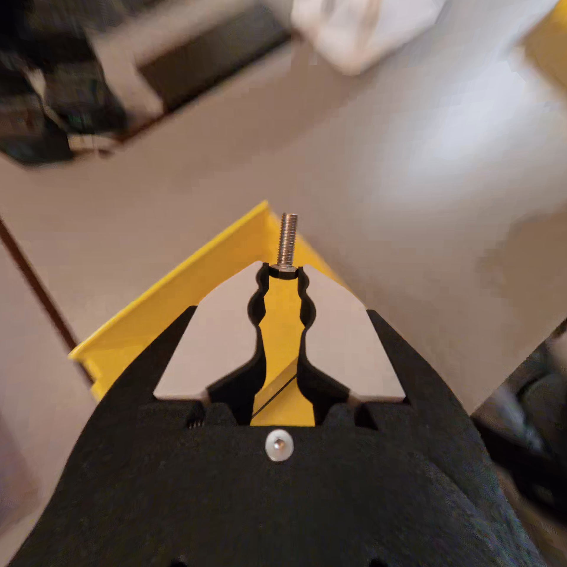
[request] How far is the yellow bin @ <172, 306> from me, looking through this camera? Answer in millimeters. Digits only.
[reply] 253
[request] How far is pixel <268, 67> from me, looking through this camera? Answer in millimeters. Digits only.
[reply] 384
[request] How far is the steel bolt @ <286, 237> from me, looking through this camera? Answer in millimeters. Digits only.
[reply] 132
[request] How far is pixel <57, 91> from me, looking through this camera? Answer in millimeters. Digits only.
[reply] 299
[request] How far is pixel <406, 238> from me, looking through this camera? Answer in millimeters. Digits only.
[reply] 344
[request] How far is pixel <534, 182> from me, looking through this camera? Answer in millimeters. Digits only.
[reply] 367
